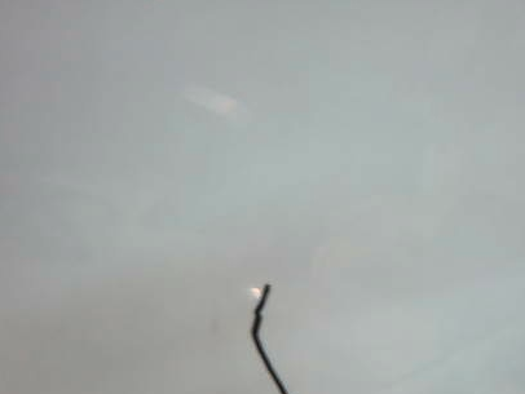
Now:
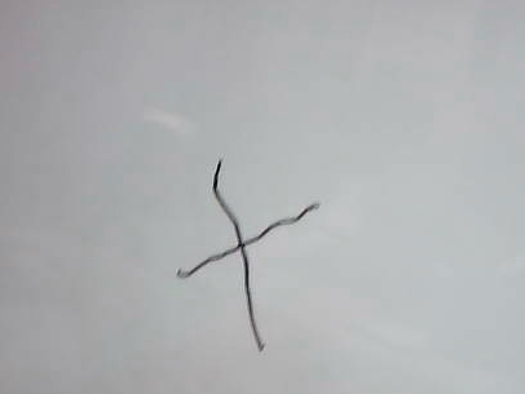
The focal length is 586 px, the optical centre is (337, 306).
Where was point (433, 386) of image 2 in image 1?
out of view
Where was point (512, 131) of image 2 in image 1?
out of view
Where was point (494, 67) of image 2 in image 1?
out of view
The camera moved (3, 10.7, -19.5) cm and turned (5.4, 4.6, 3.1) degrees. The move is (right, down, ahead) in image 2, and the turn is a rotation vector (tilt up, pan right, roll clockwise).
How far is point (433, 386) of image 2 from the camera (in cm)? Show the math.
Match in image 1: out of view, so can't triangulate
Depth by eye ≈ 34.8 cm
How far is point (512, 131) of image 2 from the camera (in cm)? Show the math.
Match in image 1: out of view, so can't triangulate
Depth by eye ≈ 30.8 cm
